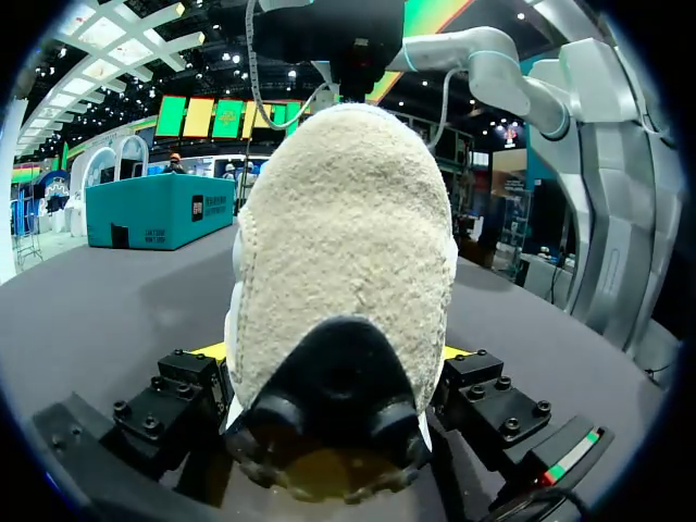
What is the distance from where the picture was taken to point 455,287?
0.294 metres

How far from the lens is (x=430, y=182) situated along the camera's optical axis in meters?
0.062

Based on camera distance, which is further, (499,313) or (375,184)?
(499,313)

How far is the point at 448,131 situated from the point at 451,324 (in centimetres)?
282.7

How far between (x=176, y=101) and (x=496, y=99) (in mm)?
6856

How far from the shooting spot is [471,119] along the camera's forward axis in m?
4.018

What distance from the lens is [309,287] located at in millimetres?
54

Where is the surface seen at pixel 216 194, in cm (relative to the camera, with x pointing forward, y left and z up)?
(51.5, 31.9, 17.1)

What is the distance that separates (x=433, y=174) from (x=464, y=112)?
5.930m

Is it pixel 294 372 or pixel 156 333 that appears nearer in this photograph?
pixel 294 372

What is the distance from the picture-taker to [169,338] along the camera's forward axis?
0.127 m

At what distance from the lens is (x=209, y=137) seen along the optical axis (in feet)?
14.130

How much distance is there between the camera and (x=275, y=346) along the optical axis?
5.2 cm

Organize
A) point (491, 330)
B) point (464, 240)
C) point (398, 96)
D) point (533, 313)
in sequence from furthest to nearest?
point (398, 96), point (464, 240), point (533, 313), point (491, 330)

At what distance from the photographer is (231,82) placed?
12.907ft

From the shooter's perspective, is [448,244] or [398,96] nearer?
[448,244]

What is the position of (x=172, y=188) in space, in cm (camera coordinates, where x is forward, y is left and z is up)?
(30.9, 29.5, 12.6)

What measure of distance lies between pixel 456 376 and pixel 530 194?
7.209 ft

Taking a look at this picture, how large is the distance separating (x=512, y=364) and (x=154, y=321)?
0.291m

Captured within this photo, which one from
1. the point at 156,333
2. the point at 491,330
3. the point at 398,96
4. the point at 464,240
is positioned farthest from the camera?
the point at 398,96

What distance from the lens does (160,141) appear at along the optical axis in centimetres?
396.7

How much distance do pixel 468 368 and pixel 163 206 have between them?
45.3 centimetres

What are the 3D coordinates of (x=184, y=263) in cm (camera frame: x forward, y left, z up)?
(28.3, 23.0, -0.5)
